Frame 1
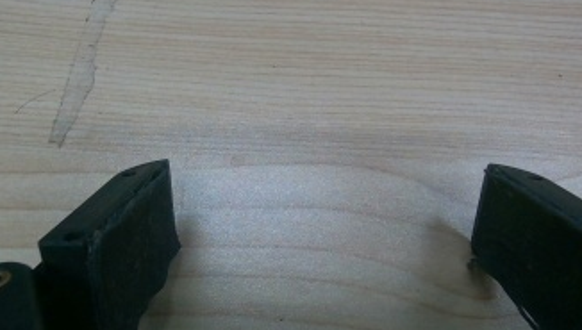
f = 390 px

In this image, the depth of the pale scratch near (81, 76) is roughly 13.4 cm.
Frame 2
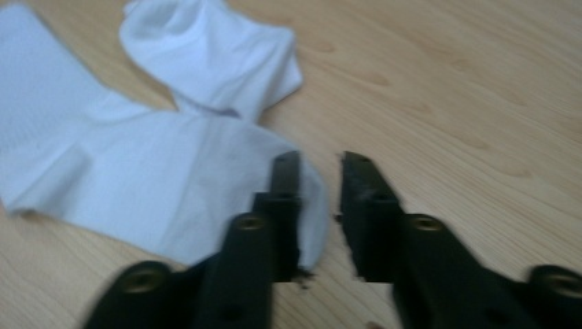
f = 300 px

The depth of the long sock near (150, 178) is 17.5 cm.
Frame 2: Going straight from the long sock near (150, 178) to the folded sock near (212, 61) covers 9.3 cm.
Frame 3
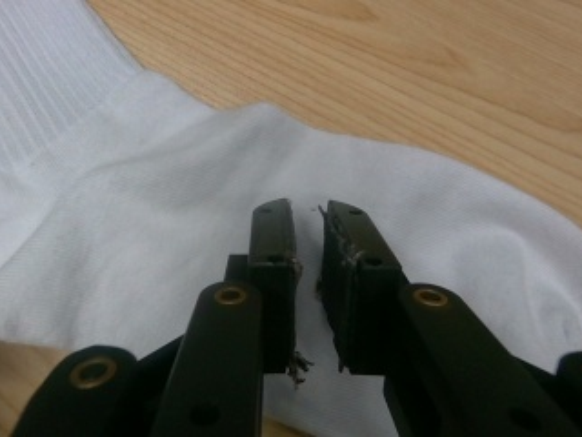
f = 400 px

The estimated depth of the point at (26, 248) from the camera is 10.5 cm.
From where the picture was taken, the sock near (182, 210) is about 11.5 cm away.
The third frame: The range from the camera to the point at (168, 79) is 12.8 cm.
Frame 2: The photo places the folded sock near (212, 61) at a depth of 21.2 cm.
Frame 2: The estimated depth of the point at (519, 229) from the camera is 19.4 cm.
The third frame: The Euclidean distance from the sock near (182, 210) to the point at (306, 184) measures 3.8 cm.
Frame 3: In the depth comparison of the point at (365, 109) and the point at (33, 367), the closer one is the point at (33, 367).
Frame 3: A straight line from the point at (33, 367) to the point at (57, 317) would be 1.3 cm long.
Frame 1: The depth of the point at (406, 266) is 10.3 cm.
